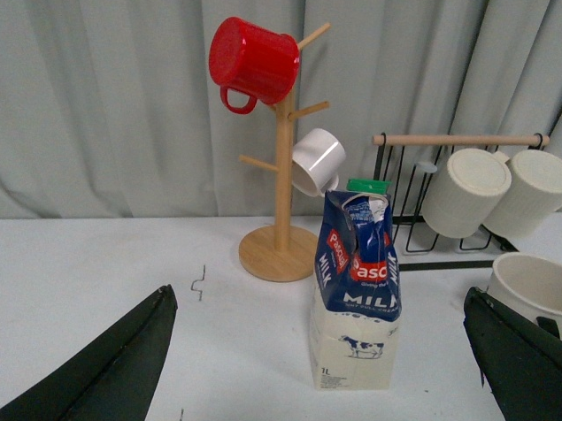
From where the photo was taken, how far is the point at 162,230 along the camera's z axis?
1.893ft

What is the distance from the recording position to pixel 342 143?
1.729 feet

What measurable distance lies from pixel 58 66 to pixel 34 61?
2.6 centimetres

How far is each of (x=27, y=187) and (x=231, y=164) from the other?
32.7cm

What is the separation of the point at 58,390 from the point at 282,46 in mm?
347

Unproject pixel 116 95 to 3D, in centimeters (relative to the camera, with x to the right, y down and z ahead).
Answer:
(-21.6, -15.1, 46.3)

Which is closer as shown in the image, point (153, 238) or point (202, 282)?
point (202, 282)

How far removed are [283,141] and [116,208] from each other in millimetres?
335

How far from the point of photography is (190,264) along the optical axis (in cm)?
50.3

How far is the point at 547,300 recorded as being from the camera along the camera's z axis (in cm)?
39.3

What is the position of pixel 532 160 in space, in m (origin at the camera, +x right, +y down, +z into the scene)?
(0.312, -0.062, 0.435)

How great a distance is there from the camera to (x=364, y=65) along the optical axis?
18.12 inches

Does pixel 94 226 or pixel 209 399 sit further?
pixel 94 226

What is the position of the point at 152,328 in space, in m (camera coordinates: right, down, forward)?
(-0.031, 0.028, 0.084)

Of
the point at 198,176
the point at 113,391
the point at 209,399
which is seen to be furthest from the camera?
the point at 198,176

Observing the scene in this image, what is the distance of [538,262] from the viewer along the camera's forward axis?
0.393 metres

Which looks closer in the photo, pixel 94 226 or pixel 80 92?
pixel 80 92

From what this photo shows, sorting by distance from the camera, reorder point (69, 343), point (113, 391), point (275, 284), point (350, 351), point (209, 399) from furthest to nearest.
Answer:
1. point (275, 284)
2. point (69, 343)
3. point (209, 399)
4. point (350, 351)
5. point (113, 391)

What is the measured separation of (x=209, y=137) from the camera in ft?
1.686

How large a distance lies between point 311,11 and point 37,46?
1.098 feet

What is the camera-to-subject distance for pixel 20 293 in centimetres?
44.8

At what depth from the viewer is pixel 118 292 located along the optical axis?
1.488ft

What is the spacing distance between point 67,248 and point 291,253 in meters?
0.339
